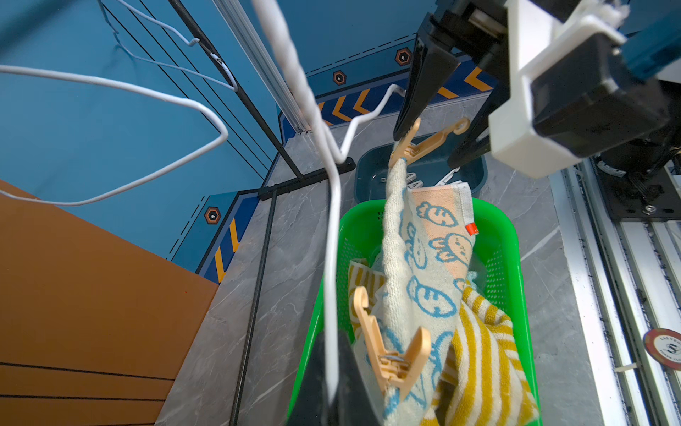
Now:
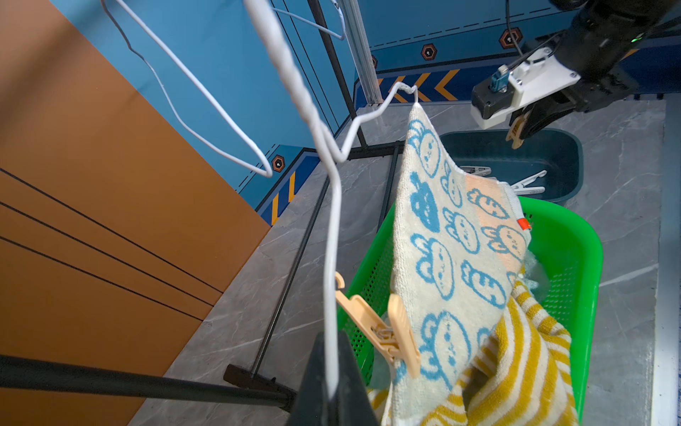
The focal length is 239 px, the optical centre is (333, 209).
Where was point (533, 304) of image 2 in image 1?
[475, 297]
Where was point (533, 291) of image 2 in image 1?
[475, 281]
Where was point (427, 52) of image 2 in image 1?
[338, 78]
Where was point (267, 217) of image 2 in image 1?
[212, 275]
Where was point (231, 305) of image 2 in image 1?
[186, 391]
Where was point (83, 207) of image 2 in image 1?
out of view
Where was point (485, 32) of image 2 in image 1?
[382, 54]
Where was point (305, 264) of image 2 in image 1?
[263, 316]
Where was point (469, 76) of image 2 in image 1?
[380, 93]
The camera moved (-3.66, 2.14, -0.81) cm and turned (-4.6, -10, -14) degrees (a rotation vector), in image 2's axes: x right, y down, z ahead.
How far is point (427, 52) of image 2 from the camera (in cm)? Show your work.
Match in image 1: (338, 78)
Lens distortion: small, but non-square pixels can throw off triangulation
Depth ≈ 70.5 cm
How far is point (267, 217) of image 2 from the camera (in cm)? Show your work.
Match in image 1: (212, 275)
Lens distortion: small
Without the rotation = (212, 275) rotated by (4.6, 10, 14) degrees = (253, 227)
Disparity in x = 253 − 267 = -14 px
Pixels from centre = 253 − 333 = -80 px
Depth = (focal length × move right − pixels from centre × move ahead) / disparity = (239 × (-3.66) − (-80) × (-0.81)) / (-14) = (-874.74 − 64.8) / (-14) = -939.54 / (-14) = 67.1 cm
